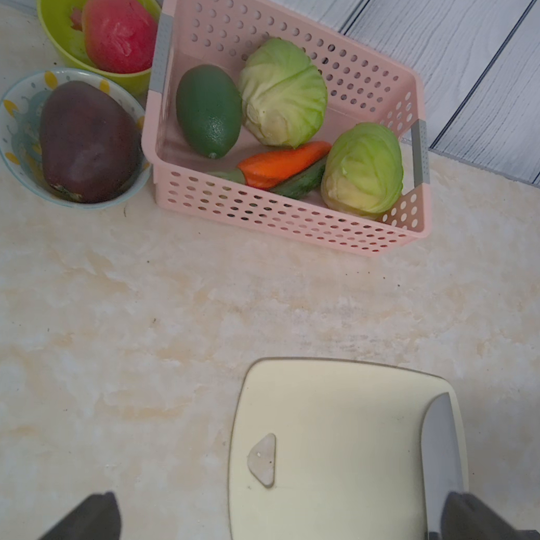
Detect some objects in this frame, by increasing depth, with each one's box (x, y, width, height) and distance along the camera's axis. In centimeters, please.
- green cabbage: [238, 38, 89, 110]; 35.3 cm
- green cabbage: [321, 123, 82, 96]; 36.1 cm
- orange carrot: [238, 141, 93, 48]; 37.6 cm
- green cucumber: [269, 155, 58, 45]; 39.6 cm

